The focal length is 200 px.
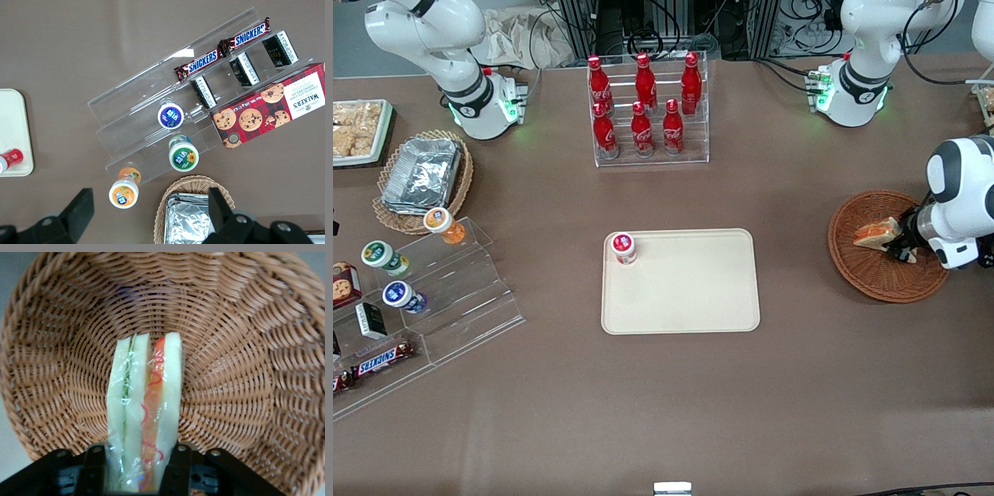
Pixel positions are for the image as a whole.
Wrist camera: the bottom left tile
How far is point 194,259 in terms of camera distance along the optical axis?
0.14 m

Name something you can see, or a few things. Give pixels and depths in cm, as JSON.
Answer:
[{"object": "basket", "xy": [243, 353], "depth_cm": 17.1}, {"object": "sandwich", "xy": [147, 404], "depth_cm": 12.5}]

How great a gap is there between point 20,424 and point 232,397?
0.21 m

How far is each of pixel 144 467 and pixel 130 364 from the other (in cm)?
6.8

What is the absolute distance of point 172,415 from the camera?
4.85 inches

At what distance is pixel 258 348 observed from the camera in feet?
0.55

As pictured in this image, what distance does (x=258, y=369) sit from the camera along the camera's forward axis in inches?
6.83

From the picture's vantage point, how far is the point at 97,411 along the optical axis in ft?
0.73

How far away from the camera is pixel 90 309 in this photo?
18.7cm

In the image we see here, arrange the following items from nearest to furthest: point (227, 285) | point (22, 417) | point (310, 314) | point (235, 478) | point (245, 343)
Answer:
point (235, 478) < point (310, 314) < point (227, 285) < point (245, 343) < point (22, 417)

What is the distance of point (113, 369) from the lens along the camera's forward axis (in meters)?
0.14

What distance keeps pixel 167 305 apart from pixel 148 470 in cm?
13.2

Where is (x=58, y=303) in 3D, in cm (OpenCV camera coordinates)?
(-9.0, -6.2, 16.7)

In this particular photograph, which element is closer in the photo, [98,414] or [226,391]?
[226,391]

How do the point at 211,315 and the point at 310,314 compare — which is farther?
the point at 211,315

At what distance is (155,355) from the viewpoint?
0.14 m

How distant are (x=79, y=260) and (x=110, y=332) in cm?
6.5

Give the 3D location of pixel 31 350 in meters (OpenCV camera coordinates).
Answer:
(-0.122, -0.024, 0.180)
